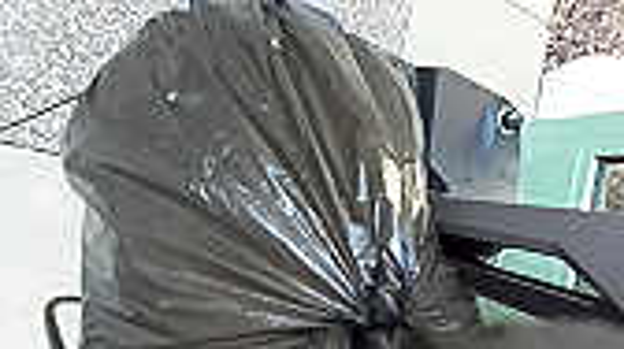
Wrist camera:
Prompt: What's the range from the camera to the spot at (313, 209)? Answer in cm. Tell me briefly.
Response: The distance from the camera to the spot at (313, 209) is 12.5 centimeters.

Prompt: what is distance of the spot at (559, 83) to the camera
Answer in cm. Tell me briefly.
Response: Relative to the camera, the spot at (559, 83) sits at a depth of 124.4 centimeters.

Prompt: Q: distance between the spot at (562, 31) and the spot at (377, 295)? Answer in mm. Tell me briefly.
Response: Between the spot at (562, 31) and the spot at (377, 295), the distance is 1619 millimeters.

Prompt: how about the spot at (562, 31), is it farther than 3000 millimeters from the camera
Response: no

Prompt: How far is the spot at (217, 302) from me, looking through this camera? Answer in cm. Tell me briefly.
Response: Relative to the camera, the spot at (217, 302) sits at a depth of 12.5 centimeters.

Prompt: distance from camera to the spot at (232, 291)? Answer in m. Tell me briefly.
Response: The camera is separated from the spot at (232, 291) by 0.123 meters.

